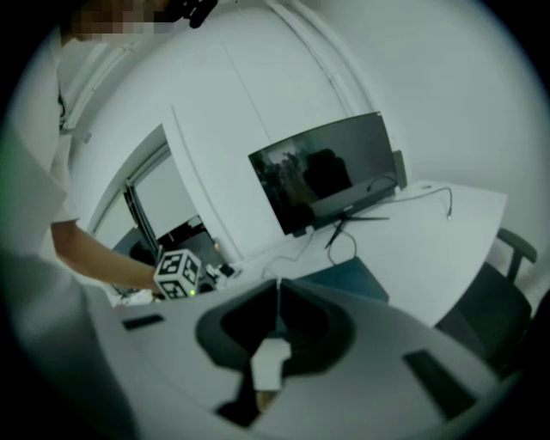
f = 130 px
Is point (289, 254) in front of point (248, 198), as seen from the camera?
yep
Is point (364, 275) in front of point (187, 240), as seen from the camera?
yep
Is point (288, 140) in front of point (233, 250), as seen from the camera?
yep
